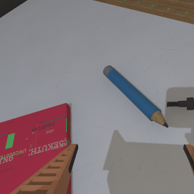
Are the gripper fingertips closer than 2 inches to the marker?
No.
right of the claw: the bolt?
Yes.
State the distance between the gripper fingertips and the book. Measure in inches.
6.8
